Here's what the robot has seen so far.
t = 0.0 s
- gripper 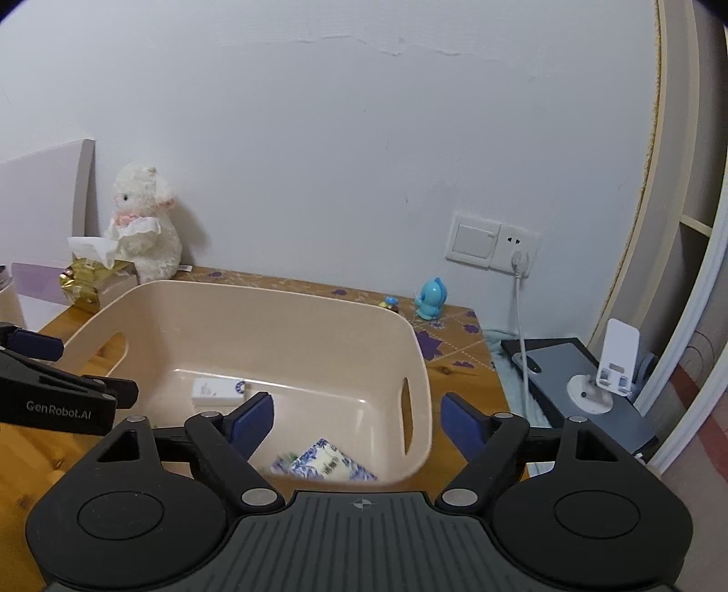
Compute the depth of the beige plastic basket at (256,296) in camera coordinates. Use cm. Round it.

34cm.

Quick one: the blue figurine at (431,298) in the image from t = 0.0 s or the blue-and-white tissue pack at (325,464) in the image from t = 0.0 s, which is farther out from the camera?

The blue figurine.

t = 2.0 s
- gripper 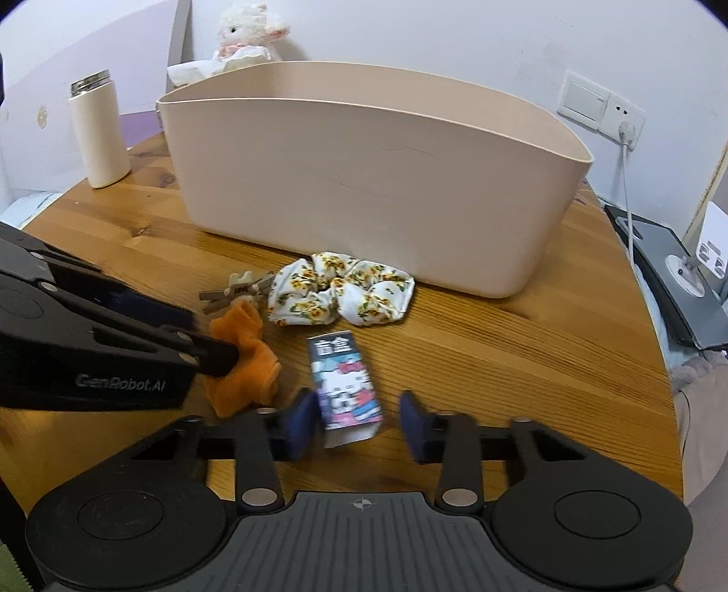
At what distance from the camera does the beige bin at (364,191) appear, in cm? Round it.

18cm.

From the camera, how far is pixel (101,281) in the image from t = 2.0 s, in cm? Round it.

13cm.

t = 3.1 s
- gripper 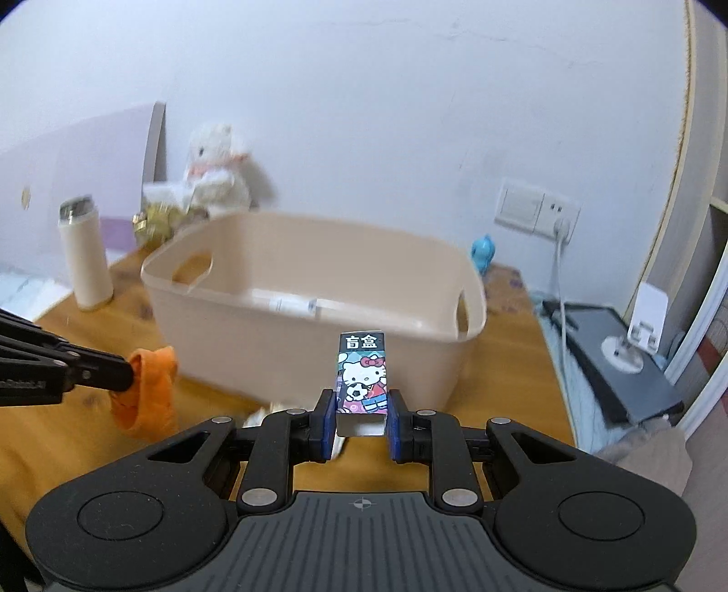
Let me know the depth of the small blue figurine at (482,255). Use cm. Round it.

59cm.

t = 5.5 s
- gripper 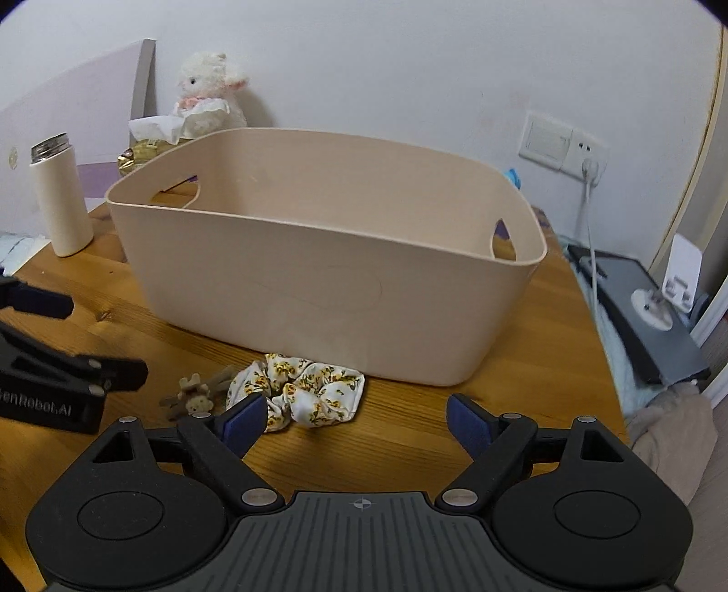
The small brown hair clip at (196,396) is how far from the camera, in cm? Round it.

20cm.

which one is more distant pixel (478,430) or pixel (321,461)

Pixel (321,461).

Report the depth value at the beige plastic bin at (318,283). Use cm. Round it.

18cm.

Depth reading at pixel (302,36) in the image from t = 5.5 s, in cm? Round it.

45cm.

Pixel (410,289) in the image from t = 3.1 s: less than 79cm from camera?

Yes.

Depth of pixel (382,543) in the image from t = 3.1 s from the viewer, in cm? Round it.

5cm.

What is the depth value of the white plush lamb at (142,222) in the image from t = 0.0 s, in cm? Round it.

49cm.

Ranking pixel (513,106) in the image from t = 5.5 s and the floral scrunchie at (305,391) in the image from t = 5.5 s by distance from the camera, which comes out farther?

Pixel (513,106) in the image from t = 5.5 s.

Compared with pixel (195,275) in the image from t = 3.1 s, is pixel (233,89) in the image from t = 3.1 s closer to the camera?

No.

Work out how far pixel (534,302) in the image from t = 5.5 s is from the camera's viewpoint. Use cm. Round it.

34cm.

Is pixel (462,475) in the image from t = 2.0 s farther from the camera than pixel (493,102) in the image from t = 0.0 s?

No.

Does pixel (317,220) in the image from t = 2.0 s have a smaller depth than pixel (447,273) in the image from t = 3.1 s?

Yes.

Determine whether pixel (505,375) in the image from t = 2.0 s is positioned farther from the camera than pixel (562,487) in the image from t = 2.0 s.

Yes.

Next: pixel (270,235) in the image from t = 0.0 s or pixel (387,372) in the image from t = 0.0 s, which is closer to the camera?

Pixel (387,372) in the image from t = 0.0 s.

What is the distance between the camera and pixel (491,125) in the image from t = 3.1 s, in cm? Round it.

53cm.

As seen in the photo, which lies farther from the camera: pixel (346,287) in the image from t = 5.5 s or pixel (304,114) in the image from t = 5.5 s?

Pixel (304,114) in the image from t = 5.5 s.

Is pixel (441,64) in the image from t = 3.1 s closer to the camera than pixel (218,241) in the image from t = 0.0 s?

Yes.

